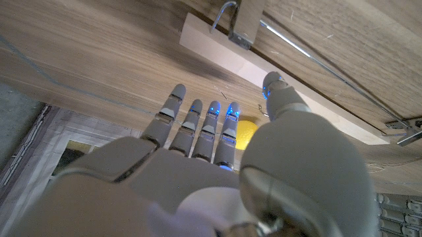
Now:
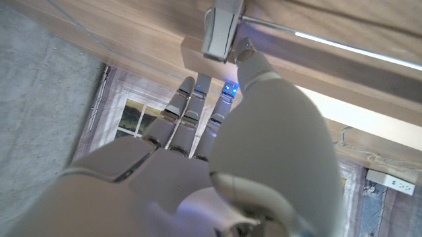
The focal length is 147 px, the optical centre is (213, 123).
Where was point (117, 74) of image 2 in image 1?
[59, 114]
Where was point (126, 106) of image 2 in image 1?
[67, 149]
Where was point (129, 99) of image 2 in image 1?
[72, 141]
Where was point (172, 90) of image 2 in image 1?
[128, 127]
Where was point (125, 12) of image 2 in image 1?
[77, 34]
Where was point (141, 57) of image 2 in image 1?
[92, 86]
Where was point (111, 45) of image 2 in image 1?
[56, 75]
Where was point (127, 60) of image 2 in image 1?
[75, 93]
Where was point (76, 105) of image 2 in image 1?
out of view
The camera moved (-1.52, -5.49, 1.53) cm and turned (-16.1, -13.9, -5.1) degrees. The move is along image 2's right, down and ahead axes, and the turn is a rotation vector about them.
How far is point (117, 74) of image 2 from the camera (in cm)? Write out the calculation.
Same point in image 1: (59, 114)
Lens distortion: small
Corrected for the turn = (59, 114) rotated by (16.1, 13.9, 5.1) degrees = (116, 66)
Disparity in y = 66 - 74 = -8 px, too small to triangulate
Estimated depth ≈ 63.0 cm
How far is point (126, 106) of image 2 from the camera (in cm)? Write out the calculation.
Same point in image 1: (67, 149)
Lens distortion: small
Corrected for the turn = (67, 149) rotated by (16.1, 13.9, 5.1) degrees = (125, 97)
Disparity in y = 97 - 106 = -9 px, too small to triangulate
Estimated depth ≈ 63.5 cm
